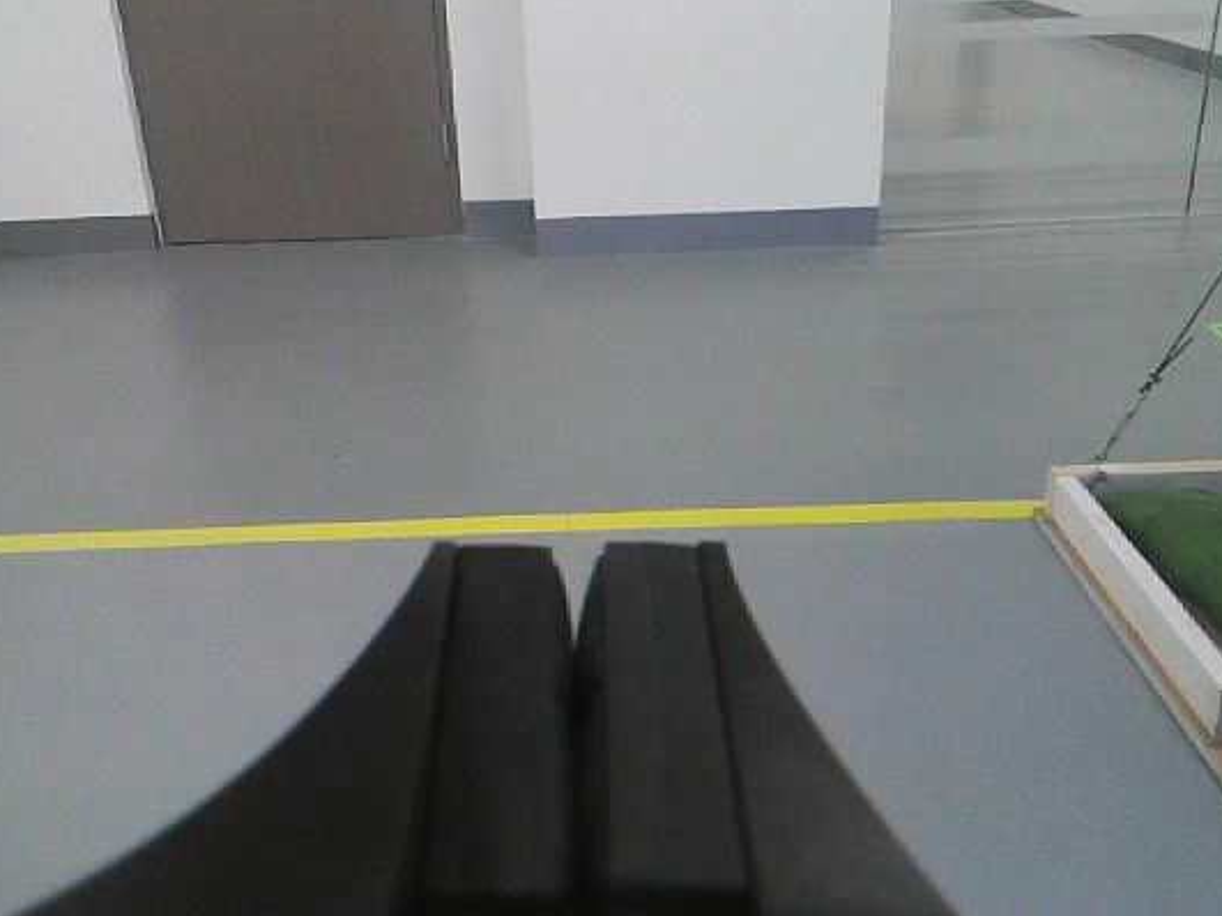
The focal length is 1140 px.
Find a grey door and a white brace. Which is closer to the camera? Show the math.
Grey door: at (277, 28), depth ≈ 318.9 cm
White brace: at (1142, 601), depth ≈ 148.6 cm
Depths: 148.6 < 318.9
Closer to the camera: white brace
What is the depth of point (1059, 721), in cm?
138.9
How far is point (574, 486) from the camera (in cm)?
196.7
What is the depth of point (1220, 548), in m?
1.546
